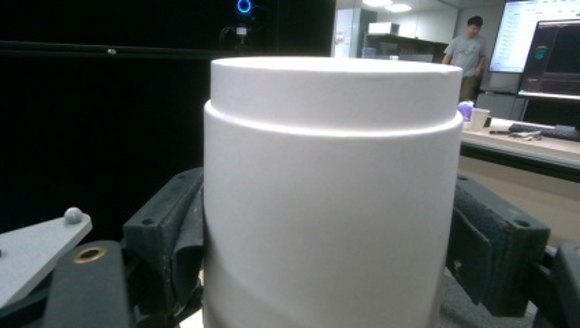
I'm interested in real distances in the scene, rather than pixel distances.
How much distance lies between pixel column 149, row 168 and pixel column 106, row 291, point to point?
=> Around 49.0 inches.
Guess how far pixel column 55, row 55 is from the lens.
=> Maybe 34.1 inches.
So how far away from us is pixel column 106, row 291 in this picture?
=> That's 2.0 inches.
Distance of pixel column 519, row 45 relative to pixel column 55, row 55?
=> Approximately 176.7 inches.
